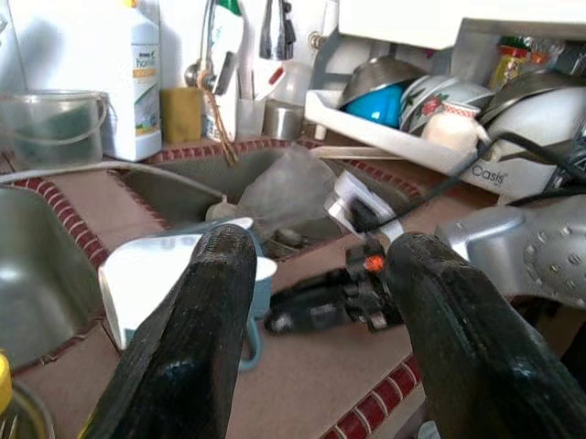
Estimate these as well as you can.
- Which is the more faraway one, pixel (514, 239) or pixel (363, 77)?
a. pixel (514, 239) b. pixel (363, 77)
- b
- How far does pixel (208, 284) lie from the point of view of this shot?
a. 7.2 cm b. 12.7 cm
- a
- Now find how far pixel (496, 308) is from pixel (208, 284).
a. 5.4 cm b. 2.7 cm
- a
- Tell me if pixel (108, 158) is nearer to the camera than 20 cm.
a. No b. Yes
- a
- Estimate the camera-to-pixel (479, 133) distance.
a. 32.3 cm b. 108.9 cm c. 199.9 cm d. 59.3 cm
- d
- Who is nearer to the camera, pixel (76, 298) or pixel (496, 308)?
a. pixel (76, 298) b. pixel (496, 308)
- b
